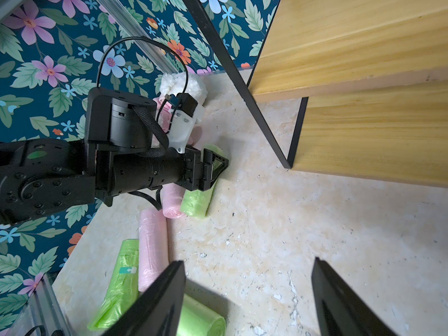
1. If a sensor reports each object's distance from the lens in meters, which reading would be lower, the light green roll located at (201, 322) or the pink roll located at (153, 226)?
the light green roll
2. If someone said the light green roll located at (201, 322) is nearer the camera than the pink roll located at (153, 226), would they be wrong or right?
right
